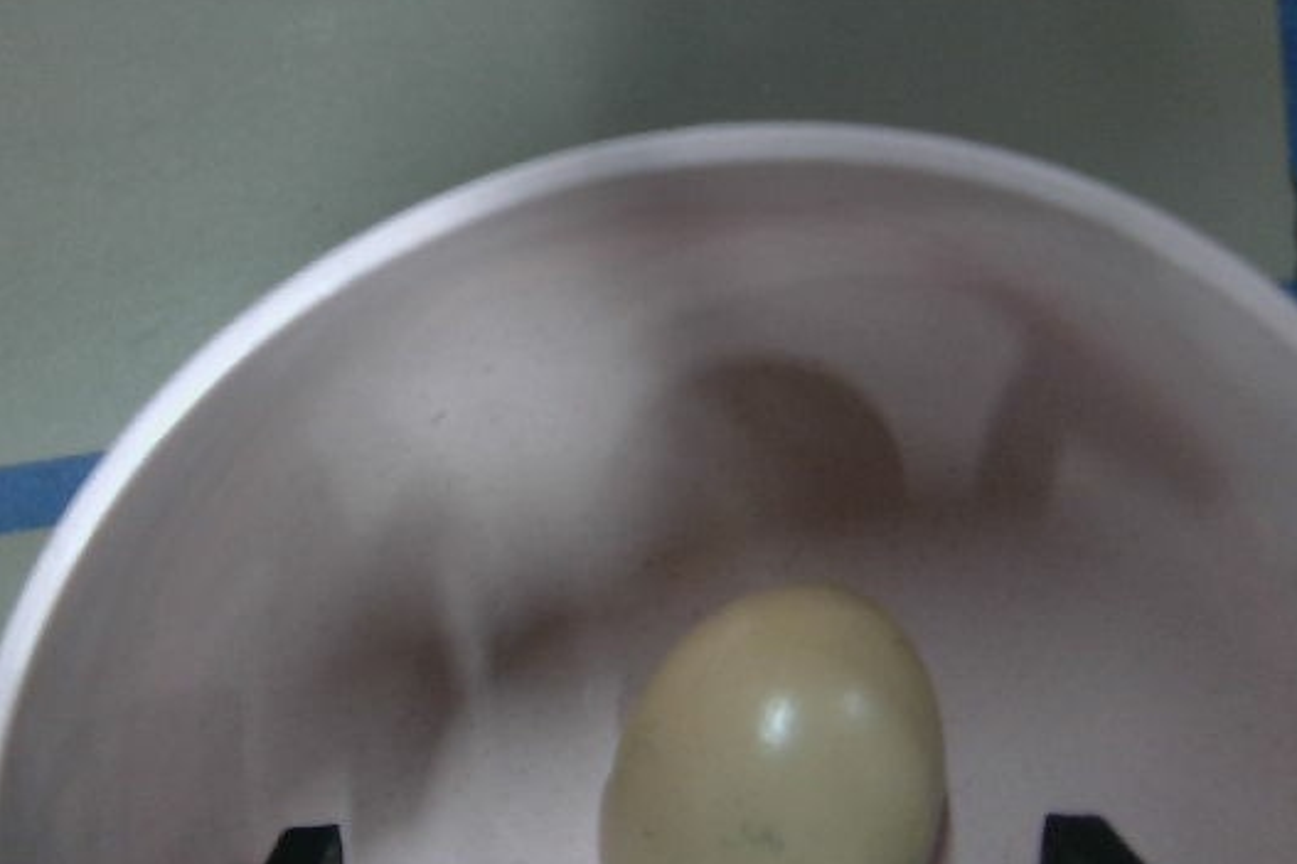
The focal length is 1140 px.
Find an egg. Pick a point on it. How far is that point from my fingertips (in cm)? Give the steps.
Where the fingertips would meet: pixel (683, 852), depth ≈ 16.0 cm
Egg: pixel (771, 813), depth ≈ 13.6 cm
Forward = object depth − fingertip depth = 13.6 − 16.0 = -2.4 cm
Right of the fingertips ≈ 0.9 cm
Down from the fingertips ≈ -1.3 cm
Distance = √(forward² + right² + down²) = √((-2.4)² + 0.9² + (-1.3)²) = 2.9 cm
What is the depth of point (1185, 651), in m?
0.140
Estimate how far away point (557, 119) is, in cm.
16.5
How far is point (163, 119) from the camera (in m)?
0.163
